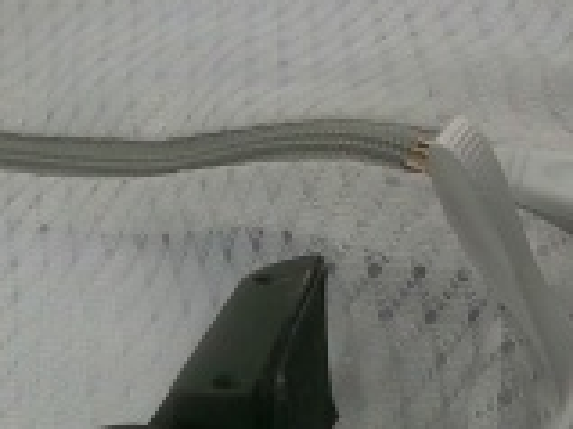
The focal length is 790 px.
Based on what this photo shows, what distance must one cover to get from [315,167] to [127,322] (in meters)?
0.038

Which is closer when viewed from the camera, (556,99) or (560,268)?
(560,268)

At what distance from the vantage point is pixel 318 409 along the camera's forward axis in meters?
0.089

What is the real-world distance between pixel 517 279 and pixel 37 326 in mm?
81

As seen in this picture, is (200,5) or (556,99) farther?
(200,5)

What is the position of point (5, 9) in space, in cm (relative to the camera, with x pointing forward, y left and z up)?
(19.1, 5.9, 4.4)

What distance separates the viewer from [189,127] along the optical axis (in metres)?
0.154

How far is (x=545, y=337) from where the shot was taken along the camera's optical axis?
0.092 meters

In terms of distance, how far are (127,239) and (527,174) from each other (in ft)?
0.224

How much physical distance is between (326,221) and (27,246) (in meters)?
0.059

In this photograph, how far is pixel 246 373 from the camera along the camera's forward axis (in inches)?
2.91

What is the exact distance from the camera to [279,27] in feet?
0.552

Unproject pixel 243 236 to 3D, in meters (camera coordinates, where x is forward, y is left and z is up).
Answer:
(0.128, 0.006, -0.004)

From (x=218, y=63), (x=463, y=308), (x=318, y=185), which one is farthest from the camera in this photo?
(x=218, y=63)

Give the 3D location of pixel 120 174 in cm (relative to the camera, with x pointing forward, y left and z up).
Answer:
(15.3, 2.9, 0.7)

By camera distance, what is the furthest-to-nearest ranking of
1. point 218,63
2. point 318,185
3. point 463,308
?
1. point 218,63
2. point 318,185
3. point 463,308

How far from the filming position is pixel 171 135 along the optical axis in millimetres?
154

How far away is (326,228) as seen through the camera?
0.120 metres

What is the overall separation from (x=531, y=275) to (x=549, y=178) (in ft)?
0.075

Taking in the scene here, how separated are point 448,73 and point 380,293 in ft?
0.171

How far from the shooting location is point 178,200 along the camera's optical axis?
0.464 ft

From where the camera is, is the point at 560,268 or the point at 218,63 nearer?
the point at 560,268

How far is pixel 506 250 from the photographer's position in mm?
92
